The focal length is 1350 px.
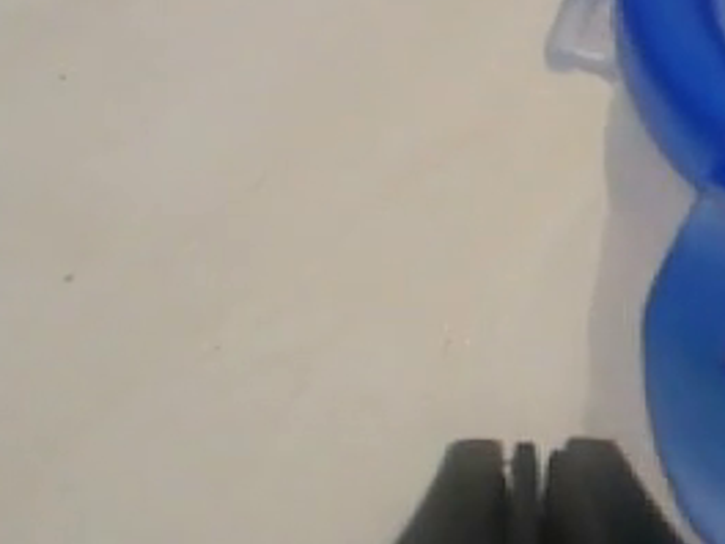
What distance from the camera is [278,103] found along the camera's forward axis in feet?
1.228

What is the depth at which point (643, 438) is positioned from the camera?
13.9 cm

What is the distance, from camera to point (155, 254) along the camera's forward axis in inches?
13.28

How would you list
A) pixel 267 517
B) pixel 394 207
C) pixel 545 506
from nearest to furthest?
pixel 545 506 < pixel 267 517 < pixel 394 207

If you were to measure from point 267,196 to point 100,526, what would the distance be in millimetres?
99

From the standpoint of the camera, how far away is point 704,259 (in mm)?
116

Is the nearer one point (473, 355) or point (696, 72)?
point (696, 72)

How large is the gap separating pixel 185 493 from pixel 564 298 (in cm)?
9.9

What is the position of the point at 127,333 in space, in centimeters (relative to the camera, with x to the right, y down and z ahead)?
(-5.3, 1.4, 32.1)

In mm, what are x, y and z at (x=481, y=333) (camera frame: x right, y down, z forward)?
(28, 15, 319)

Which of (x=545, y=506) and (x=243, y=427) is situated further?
(x=243, y=427)

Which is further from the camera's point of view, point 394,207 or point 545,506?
point 394,207

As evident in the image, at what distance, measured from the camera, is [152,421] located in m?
0.305

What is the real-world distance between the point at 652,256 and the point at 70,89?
0.276m

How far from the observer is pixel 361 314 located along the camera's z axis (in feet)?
1.063

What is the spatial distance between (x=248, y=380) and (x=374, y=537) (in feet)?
0.164

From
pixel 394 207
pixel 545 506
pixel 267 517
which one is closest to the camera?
pixel 545 506

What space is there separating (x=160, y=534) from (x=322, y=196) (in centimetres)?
10.1

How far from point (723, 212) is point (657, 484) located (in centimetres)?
4.0

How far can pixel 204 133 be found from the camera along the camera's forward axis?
366mm

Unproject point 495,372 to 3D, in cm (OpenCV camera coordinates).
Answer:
(3.1, 2.3, 31.1)

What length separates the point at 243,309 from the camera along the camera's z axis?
1.067 feet

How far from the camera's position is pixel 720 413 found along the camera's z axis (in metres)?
0.122
